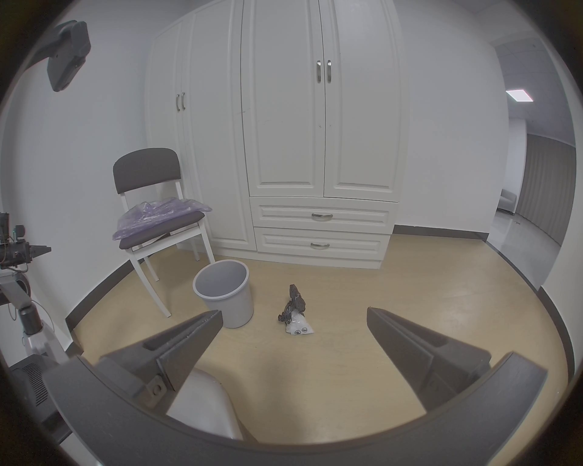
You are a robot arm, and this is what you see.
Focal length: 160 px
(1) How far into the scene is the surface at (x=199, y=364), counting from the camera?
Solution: 18 in
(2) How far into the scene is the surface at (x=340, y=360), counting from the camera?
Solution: 19 in
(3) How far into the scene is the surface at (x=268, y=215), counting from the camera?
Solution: 34 in
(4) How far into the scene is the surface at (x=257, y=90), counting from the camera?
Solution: 23 in
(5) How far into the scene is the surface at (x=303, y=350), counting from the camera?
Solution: 21 in
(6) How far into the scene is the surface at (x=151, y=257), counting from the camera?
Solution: 43 in
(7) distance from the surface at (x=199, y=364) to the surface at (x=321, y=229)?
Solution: 33 in
